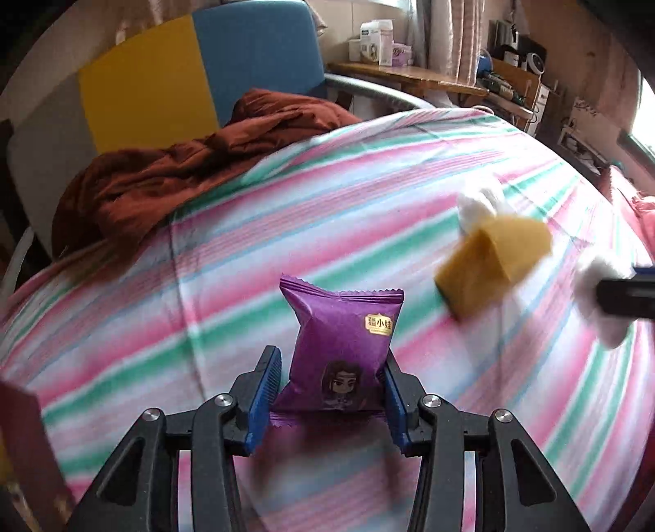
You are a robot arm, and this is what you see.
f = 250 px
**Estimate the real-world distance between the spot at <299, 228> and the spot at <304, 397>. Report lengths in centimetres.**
Around 12.6 centimetres.

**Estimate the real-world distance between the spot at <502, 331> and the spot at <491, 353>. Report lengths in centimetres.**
Around 2.0 centimetres.

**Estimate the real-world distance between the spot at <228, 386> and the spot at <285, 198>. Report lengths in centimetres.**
Around 15.6 centimetres.

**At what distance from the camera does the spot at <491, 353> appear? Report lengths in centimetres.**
Around 12.4 centimetres.

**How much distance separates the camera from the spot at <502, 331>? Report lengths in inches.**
Around 5.2 inches.

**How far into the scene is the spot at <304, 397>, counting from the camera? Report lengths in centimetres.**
Around 9.0 centimetres.

